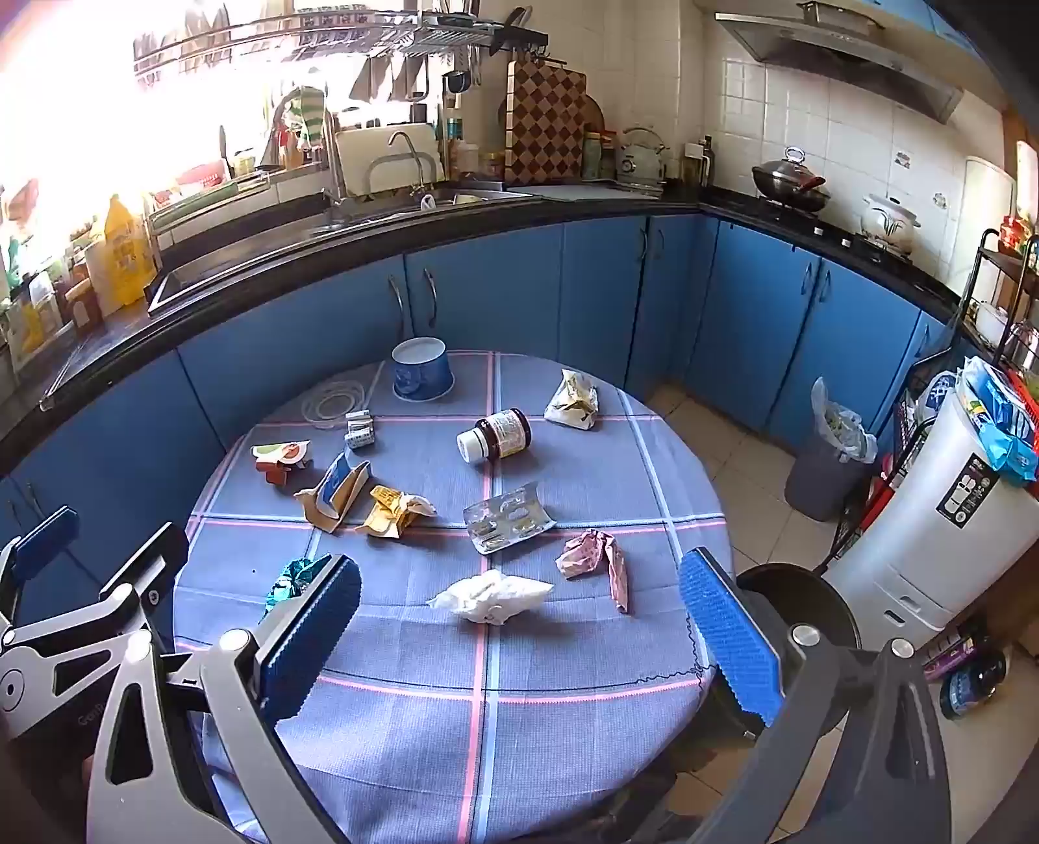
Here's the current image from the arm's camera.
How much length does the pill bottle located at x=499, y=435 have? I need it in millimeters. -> 74 mm.
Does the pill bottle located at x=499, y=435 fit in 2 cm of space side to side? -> No.
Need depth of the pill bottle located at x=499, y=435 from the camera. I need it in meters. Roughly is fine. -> 0.39 m.
